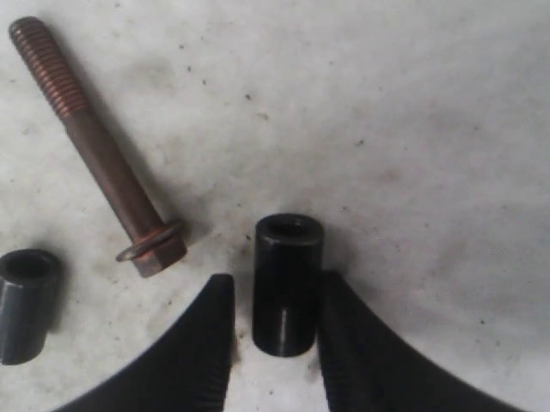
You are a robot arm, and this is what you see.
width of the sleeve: 16 mm.
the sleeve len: 36 mm.
